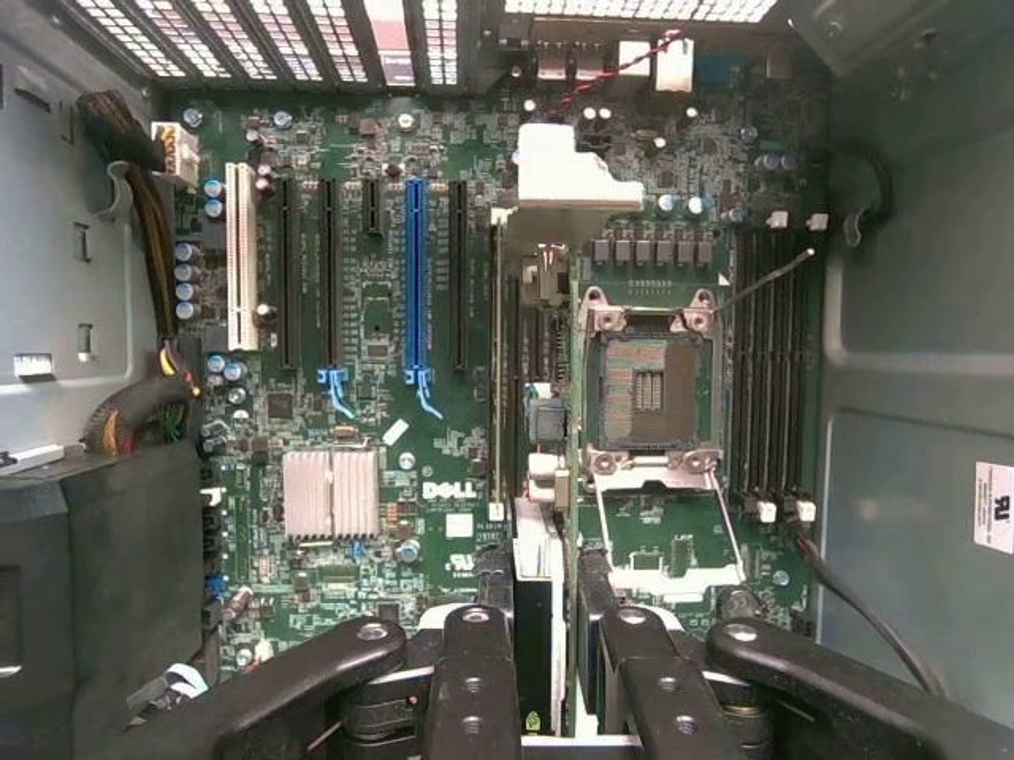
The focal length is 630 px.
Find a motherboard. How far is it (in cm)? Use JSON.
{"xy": [392, 368], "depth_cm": 30.7}
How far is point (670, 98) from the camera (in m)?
0.292
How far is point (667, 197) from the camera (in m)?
0.304
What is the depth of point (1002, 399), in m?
0.217
